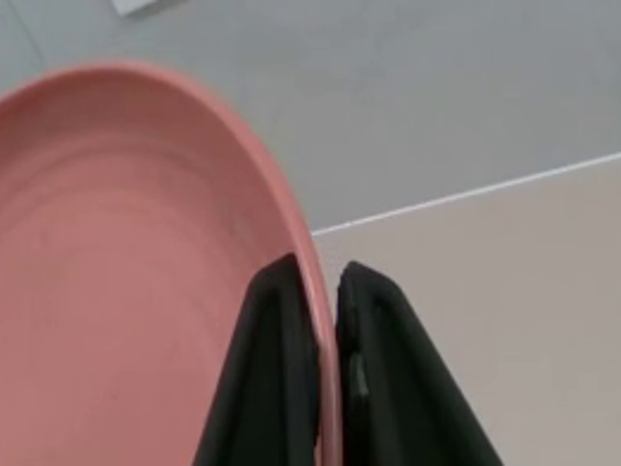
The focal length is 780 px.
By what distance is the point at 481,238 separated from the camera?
65.1cm

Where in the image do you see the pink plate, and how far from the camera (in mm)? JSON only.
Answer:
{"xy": [39, 402], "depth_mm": 163}

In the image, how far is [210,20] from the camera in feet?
2.294

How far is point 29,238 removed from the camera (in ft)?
0.573

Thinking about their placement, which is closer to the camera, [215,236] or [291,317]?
[291,317]

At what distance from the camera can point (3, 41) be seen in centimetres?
74.9

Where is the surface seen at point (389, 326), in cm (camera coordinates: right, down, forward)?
(1.0, 1.3, 10.5)

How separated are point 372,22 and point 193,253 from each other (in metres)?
0.559

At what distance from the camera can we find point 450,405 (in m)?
0.089

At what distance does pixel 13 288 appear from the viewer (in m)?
0.175

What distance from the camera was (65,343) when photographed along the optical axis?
16.4cm

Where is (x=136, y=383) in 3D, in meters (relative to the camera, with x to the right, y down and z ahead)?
(-0.035, 0.030, 0.151)

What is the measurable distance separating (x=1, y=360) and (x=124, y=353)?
3.8 cm

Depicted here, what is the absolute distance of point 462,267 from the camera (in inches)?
24.78

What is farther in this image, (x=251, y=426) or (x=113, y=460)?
(x=113, y=460)

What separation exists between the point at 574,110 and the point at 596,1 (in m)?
0.092

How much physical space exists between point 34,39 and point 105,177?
0.641 m

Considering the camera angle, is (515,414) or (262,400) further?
(515,414)
